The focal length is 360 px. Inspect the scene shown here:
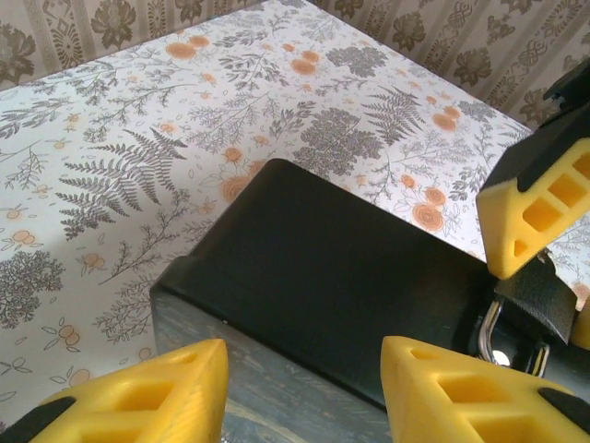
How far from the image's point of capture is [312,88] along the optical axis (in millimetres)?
530

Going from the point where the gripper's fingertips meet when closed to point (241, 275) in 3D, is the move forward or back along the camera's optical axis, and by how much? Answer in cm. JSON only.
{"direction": "forward", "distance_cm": 3.5}

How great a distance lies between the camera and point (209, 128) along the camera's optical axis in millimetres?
425

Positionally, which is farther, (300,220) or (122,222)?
(122,222)

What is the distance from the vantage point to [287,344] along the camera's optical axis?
118 millimetres

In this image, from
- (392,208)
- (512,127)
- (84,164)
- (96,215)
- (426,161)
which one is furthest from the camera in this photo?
(512,127)

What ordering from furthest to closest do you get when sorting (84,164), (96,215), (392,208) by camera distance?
(392,208) → (84,164) → (96,215)

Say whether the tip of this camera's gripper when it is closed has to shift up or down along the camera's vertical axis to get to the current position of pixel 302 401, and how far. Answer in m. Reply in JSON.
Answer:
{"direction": "down", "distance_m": 0.032}

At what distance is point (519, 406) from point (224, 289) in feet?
0.293

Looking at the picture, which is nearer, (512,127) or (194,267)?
(194,267)

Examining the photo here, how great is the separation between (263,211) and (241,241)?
1.7 cm

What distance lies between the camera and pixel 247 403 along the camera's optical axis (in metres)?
0.158

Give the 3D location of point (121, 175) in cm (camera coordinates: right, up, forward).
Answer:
(-17.6, 4.6, 35.5)

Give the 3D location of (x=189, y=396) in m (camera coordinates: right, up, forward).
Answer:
(-0.020, -0.031, 0.064)

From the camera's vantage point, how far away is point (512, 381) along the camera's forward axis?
69 mm

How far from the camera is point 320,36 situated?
2.081 feet

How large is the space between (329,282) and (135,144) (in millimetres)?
327

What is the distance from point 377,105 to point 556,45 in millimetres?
324

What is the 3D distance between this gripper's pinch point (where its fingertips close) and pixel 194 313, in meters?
0.046

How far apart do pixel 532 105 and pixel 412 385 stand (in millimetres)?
752

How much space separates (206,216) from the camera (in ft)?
1.153

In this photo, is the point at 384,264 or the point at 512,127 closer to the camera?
the point at 384,264

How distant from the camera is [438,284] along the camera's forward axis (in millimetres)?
148

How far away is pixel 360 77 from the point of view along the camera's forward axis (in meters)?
0.585

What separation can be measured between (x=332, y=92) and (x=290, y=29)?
0.177m

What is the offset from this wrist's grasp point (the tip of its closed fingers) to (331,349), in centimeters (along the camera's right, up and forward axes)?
(0.9, -0.9, 2.7)

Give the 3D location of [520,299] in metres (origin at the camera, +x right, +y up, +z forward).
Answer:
(0.085, -0.030, 0.137)
